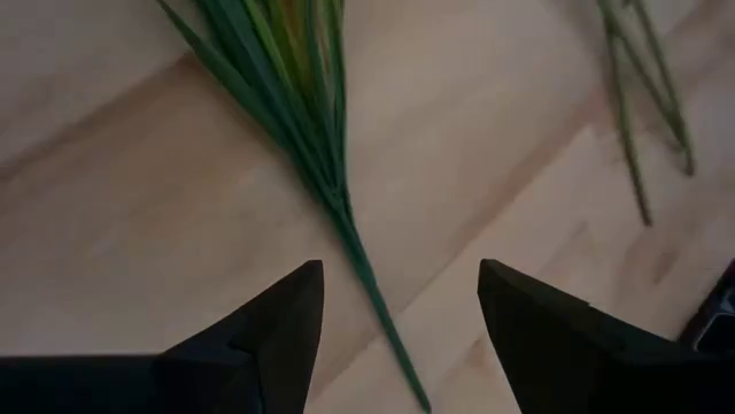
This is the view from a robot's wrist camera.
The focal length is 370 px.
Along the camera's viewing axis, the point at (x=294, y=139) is 5.7 inches out.
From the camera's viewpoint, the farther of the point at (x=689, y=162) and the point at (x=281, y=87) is the point at (x=689, y=162).
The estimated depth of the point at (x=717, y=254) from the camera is 12.2 inches.
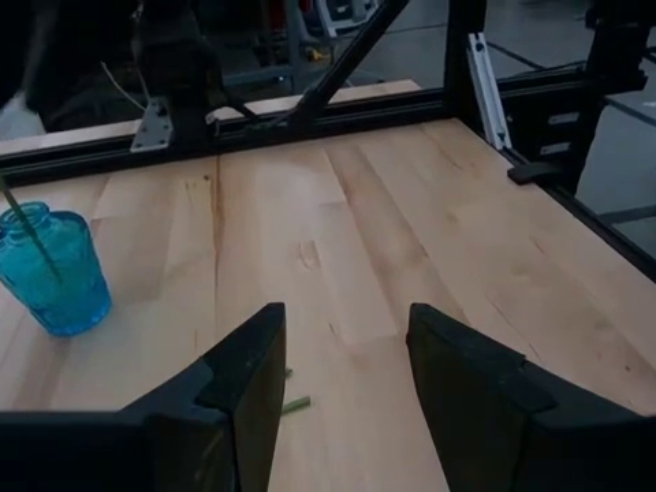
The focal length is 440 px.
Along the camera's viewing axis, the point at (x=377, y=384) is 11.2 inches out.
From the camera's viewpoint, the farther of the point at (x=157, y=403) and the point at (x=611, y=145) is the point at (x=611, y=145).
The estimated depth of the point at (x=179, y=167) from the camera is 22.2 inches.
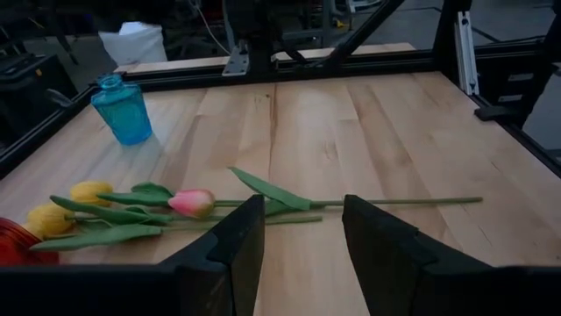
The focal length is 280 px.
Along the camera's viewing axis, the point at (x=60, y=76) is 84.4 inches out.
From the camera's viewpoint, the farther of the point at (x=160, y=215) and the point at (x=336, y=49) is the point at (x=336, y=49).
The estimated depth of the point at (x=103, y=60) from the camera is 130.0 inches.
